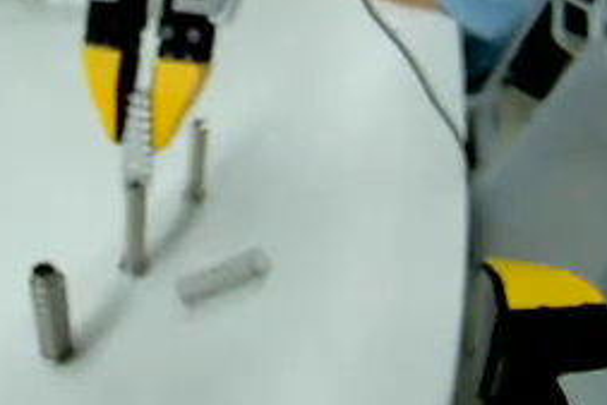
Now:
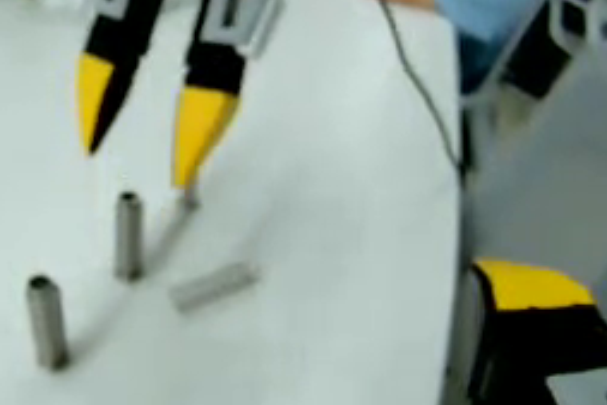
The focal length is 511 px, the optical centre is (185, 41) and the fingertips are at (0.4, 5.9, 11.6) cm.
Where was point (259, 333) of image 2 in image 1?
[266, 327]
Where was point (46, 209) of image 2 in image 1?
[49, 200]
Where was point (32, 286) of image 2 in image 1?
[36, 274]
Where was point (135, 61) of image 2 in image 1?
[136, 47]
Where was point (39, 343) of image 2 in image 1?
[43, 334]
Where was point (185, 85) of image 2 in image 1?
[159, 56]
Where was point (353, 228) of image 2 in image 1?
[359, 220]
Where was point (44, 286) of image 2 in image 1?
[48, 274]
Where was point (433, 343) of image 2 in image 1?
[443, 333]
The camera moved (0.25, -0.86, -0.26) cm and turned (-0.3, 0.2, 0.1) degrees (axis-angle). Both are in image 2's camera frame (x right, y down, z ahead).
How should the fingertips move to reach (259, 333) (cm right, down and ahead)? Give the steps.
Same point in image 1: (266, 327)
Lens distortion: too large to triangulate
Depth by eye ≈ 23.5 cm
Right of the camera ≈ 3.9 cm
Down from the camera ≈ 15.4 cm
From the fingertips = (right, down, depth) - fingertips = (3.9, 15.4, 23.5) - (0.4, 5.9, 11.6) = (3.5, 9.5, 11.9) cm
Between the fingers? no
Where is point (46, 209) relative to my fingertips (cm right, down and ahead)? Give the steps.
Same point in image 1: (49, 200)
Lens distortion: too large to triangulate
Depth by eye ≈ 32.4 cm
Right of the camera ≈ -9.4 cm
Down from the camera ≈ 11.4 cm
From the fingertips = (right, down, depth) - fingertips = (-9.4, 11.4, 32.4) - (0.4, 5.9, 11.6) = (-9.8, 5.5, 20.8) cm
Between the fingers? no
